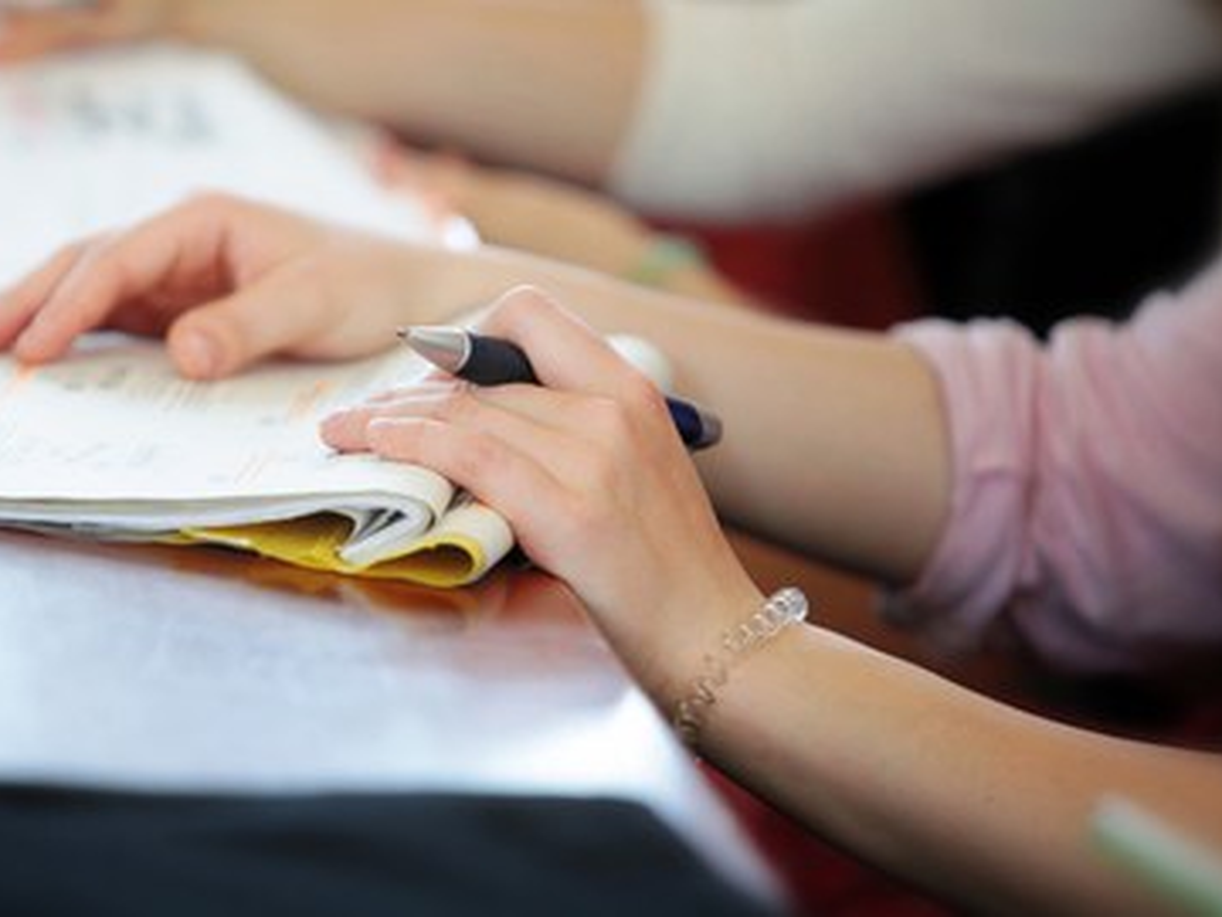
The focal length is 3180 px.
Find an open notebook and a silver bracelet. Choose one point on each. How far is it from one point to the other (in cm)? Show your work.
Open notebook: at (147, 460), depth ≈ 109.2 cm
Silver bracelet: at (731, 657), depth ≈ 107.0 cm
Gap across the image ≈ 20.9 cm
Depth gap = 109.2 - 107.0 = 2.2 cm
Straight-line distance = sqrt(gap across the image^2 + depth gap^2) = sqrt(20.9^2 + 2.2^2) = 21.0 cm
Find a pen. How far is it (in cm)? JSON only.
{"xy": [521, 371], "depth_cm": 109.6}
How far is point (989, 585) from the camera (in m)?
1.373
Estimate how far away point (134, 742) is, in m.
0.902
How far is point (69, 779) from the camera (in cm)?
86.9
